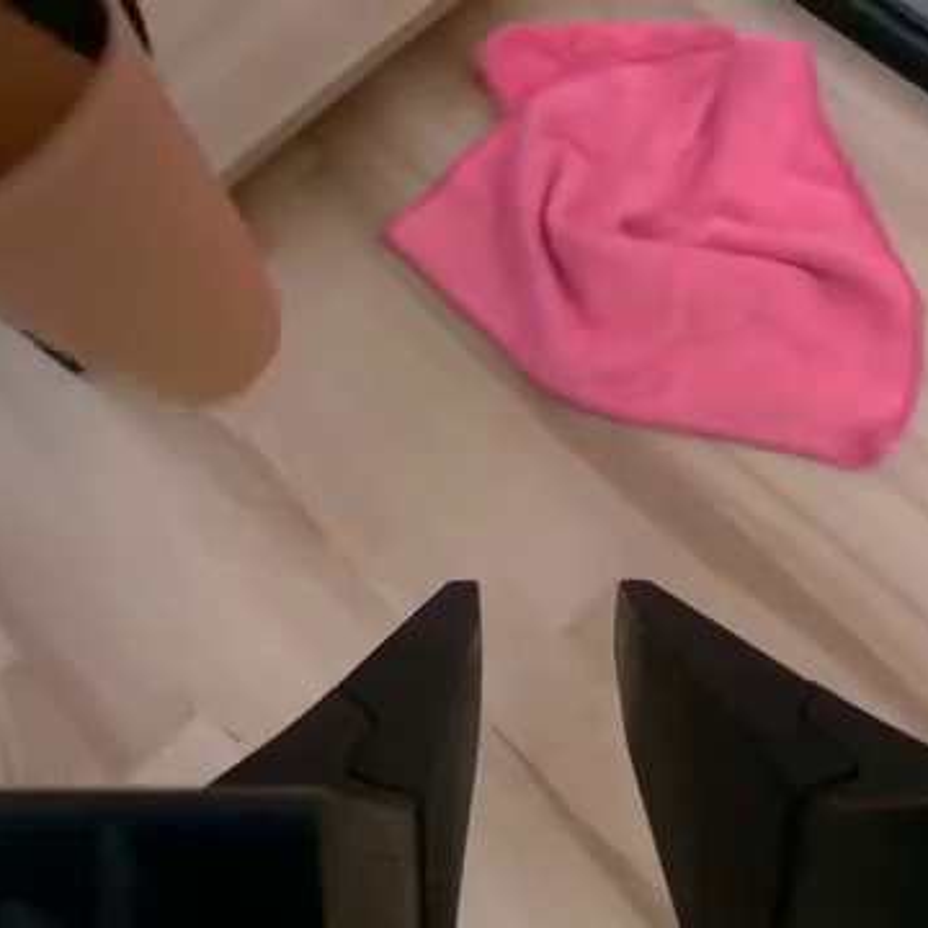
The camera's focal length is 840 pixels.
Suppose the left side of the image were blacked out. Would the part of the pink cloth @ <650, 241> be hidden?
no
With 12 o'clock as straight ahead, which is closer to the direction of the orange-brown cup for a viewer in front of the camera looking back at it: 9 o'clock or 3 o'clock?
3 o'clock
If horizontal pixel positions are counted from the image's right edge, is the orange-brown cup's value larger or smaller than the gripper's?
larger
